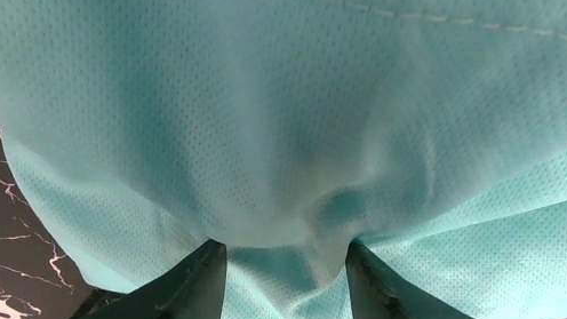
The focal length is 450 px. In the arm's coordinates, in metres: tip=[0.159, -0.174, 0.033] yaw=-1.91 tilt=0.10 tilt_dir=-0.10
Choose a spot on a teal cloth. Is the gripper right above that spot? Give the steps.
Teal cloth: at (284, 88)
Going straight down, the gripper lands at: (286, 244)
Gap right in the image: about -0.001 m
Gap up in the image: about 0.056 m
Image right, in the arm's axes = (cos(yaw), sin(yaw)) = (cos(-1.91), sin(-1.91)) = (-0.333, -0.943)
Image up, in the arm's axes = (-sin(yaw), cos(yaw)) = (0.943, -0.333)
Move = gap right * image right + gap up * image up = -0.001 * (-0.333, -0.943) + 0.056 * (0.943, -0.333) = (0.053, -0.018) m
Goal = tip + move = (0.159, -0.174) + (0.053, -0.018) = (0.212, -0.192) m
Length of the move = sqrt(0.053^2 + (-0.018)^2) = 0.056 m
Lined up (within 0.02 m)? 0.056 >= 0.02, so no
